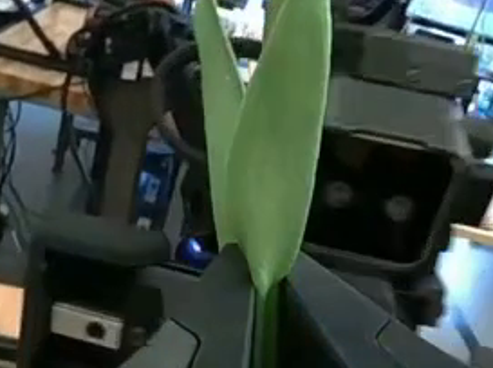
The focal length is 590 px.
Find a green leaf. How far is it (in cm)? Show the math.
Position in the image: (273, 159)
Edge pixels: (239, 117), (319, 130)
Size in the image = √((319 - 239)² + (130 - 117)²) = 81 px
Actual size ≈ 1.4 cm
Depth = focal length × actual size / size in the image = 590 × 1.4 / 81 = 10.2 cm
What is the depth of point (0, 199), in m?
1.79
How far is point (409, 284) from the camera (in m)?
0.18
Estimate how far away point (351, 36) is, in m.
0.22
